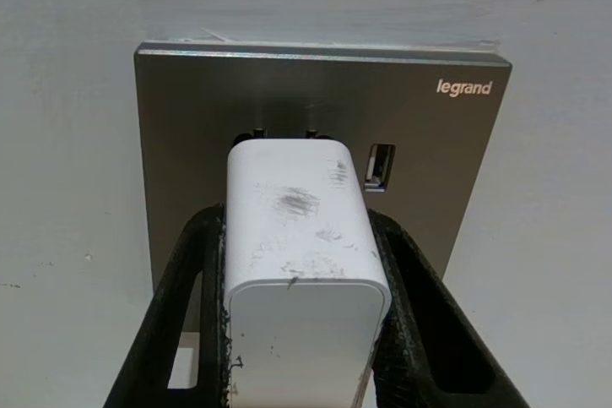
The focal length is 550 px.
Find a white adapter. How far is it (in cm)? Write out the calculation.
Pixel: (304, 274)
Edges: (224, 294), (389, 294)
Span in the image = 389 - 224 = 165 px
Real span ≈ 2.9 cm
Depth = focal length × real span / span in the image = 550 × 2.9 / 165 = 9.7 cm
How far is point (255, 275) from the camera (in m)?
0.10
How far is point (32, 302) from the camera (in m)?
0.17
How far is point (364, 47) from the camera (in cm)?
12.6
